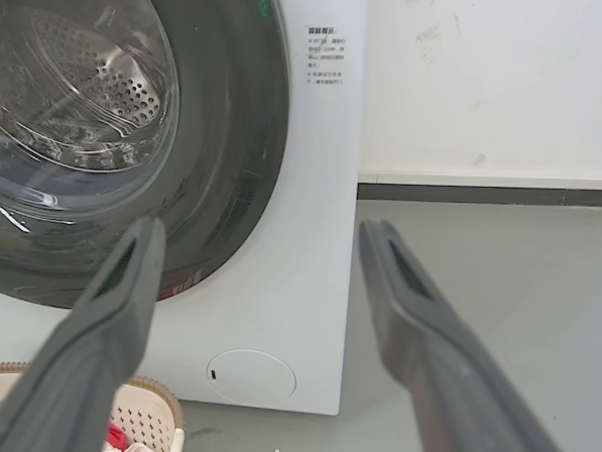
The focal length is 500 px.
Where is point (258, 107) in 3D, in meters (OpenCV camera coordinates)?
(-0.034, -0.090, 0.378)

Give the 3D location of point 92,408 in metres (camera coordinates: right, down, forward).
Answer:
(-0.032, 0.028, 0.074)

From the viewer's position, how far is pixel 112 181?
0.520m

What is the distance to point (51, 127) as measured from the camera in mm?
507

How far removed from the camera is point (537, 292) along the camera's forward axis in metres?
0.907

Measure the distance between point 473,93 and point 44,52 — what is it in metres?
0.803

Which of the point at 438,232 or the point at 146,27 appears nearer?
the point at 146,27

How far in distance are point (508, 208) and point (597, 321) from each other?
0.335 meters

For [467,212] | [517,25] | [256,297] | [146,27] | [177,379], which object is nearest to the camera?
[146,27]

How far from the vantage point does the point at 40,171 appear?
20.99 inches

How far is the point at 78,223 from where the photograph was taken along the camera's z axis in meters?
0.499

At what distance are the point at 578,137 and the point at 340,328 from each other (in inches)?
29.64

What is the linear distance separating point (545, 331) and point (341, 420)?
14.53 inches

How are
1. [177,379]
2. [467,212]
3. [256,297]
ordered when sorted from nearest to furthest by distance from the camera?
[256,297]
[177,379]
[467,212]

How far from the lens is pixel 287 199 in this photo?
0.476 m

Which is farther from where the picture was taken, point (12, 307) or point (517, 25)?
point (517, 25)

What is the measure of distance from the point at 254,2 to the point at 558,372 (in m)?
0.693

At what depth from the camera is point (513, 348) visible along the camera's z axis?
0.805 meters

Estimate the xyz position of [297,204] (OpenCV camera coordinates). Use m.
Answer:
(-0.005, -0.021, 0.478)

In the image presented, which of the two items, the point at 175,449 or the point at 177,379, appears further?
the point at 177,379

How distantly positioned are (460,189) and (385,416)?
58.6cm

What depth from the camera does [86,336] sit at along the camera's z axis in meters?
0.080

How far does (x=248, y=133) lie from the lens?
0.393 meters
